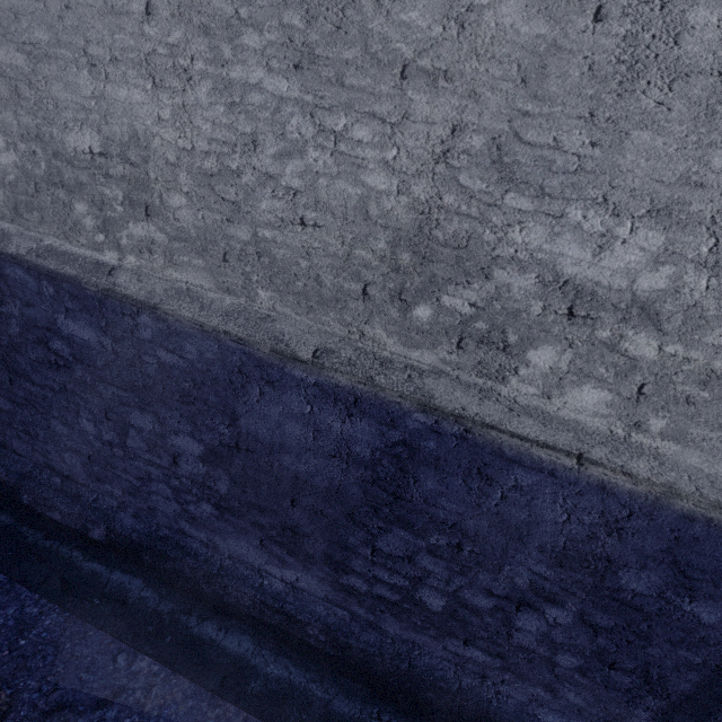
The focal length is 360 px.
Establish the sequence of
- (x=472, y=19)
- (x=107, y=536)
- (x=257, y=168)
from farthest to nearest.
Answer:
1. (x=107, y=536)
2. (x=257, y=168)
3. (x=472, y=19)

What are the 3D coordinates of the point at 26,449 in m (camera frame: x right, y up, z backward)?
(-2.97, -0.79, -3.20)

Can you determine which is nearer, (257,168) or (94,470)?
(257,168)

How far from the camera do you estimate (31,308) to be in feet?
8.94

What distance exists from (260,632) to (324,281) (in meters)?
2.78

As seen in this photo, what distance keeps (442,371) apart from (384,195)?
1.08 meters

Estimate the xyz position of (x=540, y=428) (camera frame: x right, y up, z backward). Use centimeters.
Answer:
(102, -38, -205)

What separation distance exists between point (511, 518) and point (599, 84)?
2.29 m

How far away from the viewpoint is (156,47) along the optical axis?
7.17ft

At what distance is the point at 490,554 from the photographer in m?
2.26

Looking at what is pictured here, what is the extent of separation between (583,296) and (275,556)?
2.75 metres

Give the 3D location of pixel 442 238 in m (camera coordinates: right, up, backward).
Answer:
(0.46, 0.69, -2.03)

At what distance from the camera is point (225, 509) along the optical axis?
9.07ft

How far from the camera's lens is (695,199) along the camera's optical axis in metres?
1.70

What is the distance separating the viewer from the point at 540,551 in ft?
7.07

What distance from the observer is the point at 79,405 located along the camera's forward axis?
2.86 meters

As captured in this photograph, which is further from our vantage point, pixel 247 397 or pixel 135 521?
pixel 135 521

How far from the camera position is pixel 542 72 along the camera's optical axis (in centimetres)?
174

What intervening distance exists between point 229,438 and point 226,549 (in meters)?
1.06

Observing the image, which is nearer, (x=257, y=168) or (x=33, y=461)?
(x=257, y=168)

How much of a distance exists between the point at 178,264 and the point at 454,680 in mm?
3542

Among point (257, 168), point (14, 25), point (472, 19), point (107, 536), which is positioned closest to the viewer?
point (472, 19)

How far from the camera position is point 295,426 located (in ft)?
7.79
